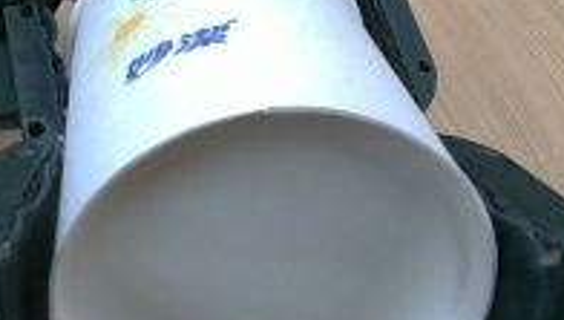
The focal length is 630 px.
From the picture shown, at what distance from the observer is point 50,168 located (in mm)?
83

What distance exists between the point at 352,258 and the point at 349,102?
1.9cm

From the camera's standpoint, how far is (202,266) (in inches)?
2.85

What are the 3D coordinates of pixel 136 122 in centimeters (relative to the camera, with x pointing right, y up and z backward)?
(-1.6, 0.4, -6.9)

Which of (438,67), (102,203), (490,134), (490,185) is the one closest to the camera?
(102,203)

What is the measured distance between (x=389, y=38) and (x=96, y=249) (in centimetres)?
10.4

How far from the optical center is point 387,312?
7.9 cm

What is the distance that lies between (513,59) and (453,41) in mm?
31

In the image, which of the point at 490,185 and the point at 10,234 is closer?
the point at 10,234

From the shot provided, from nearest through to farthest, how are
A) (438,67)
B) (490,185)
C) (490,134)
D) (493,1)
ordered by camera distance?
(490,185)
(490,134)
(438,67)
(493,1)

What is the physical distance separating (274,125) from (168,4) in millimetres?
30

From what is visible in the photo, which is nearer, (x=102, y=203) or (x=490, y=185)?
(x=102, y=203)

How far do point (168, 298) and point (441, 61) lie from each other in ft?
0.917

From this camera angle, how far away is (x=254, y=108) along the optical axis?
0.213 ft

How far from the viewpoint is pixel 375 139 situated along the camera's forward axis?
0.226 feet

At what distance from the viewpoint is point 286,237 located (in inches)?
2.87

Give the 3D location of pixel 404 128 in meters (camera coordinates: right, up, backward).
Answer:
(0.013, 0.003, -0.069)

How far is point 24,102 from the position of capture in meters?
0.123

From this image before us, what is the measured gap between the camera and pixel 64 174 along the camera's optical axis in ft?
0.252

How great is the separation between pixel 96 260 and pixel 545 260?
5.0 centimetres

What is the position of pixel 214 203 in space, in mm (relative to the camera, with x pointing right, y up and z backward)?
(-8, -5, -69)

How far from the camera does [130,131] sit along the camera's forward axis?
0.068 metres

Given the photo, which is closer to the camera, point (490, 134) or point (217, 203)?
point (217, 203)
